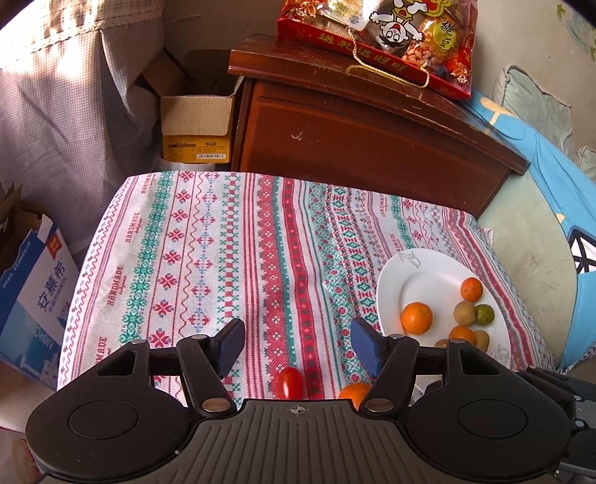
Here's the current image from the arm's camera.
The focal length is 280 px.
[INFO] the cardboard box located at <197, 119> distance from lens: 15.7 inches
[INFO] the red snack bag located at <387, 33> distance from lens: 13.9 inches
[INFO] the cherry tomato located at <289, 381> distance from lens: 7.4 inches
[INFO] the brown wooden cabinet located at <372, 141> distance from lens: 13.1 inches
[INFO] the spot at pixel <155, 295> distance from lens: 8.5 inches
